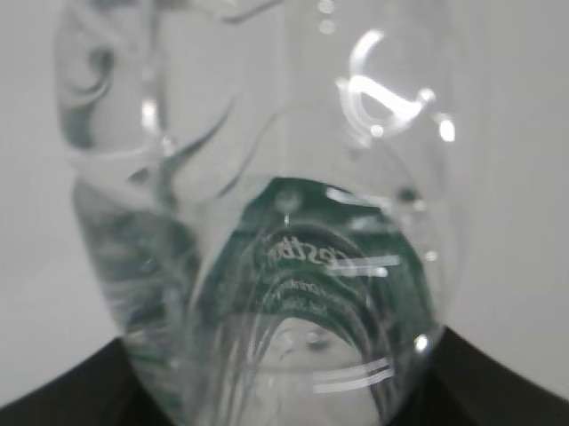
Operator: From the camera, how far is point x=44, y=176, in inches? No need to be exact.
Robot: 10
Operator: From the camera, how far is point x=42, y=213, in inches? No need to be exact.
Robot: 10
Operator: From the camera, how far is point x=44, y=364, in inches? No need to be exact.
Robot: 11
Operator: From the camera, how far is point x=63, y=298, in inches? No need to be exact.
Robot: 11
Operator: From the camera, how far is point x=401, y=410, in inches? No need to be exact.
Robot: 4
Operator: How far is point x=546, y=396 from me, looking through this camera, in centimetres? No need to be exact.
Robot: 7
